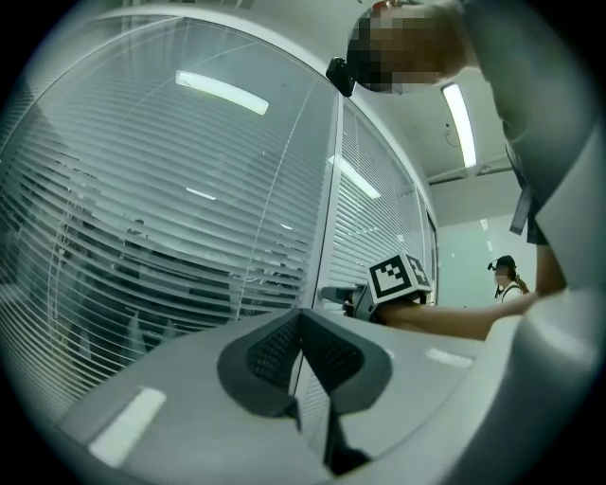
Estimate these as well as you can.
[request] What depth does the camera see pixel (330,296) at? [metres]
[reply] It's 0.269 metres away.
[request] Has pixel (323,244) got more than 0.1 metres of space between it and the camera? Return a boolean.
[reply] true
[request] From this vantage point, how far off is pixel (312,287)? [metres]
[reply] It's about 0.335 metres away.
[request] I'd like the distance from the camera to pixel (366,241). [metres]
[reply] It's roughly 0.522 metres from the lens.
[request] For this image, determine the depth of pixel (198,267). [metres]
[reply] It's about 0.223 metres away.
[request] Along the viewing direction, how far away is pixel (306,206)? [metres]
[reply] Roughly 0.379 metres.
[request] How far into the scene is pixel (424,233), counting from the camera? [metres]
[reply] It's 1.142 metres away.
